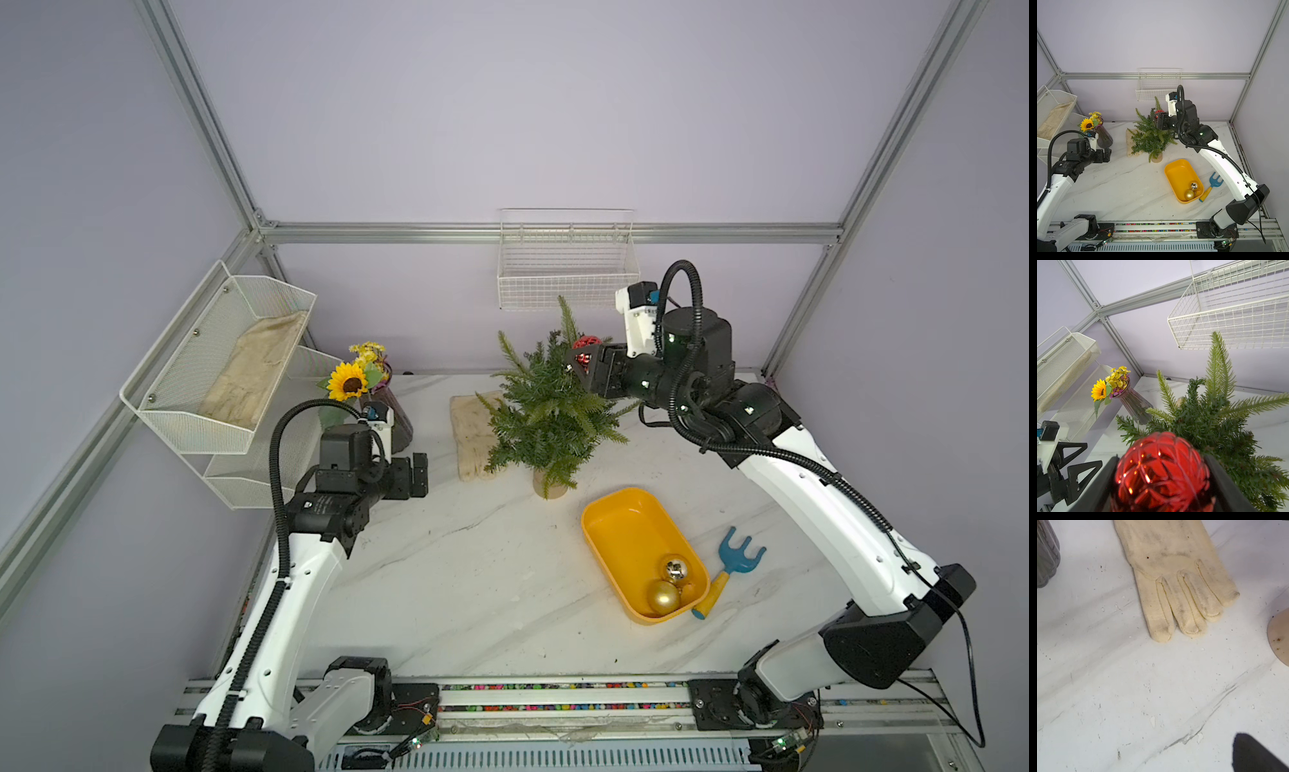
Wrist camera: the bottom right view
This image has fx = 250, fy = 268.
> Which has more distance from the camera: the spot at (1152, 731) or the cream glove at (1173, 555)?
cream glove at (1173, 555)
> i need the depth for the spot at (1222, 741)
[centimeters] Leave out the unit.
33.2
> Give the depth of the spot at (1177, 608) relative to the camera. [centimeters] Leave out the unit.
34.8
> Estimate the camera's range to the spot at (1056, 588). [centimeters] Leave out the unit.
31.9
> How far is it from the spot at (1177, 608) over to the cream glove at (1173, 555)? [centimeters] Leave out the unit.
7.8
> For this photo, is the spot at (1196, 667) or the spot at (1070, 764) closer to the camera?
spot at (1070, 764)
